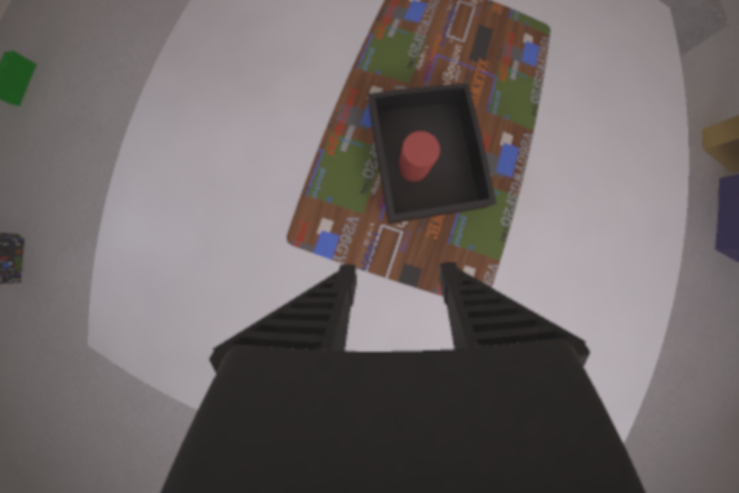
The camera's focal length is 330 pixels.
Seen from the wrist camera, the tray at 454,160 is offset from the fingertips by 62 mm right.
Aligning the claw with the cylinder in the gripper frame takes 18 mm right and 14 mm up.
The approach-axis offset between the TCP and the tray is 222 mm.
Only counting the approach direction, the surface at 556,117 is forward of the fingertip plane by 259 mm.
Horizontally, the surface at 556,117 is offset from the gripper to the right.
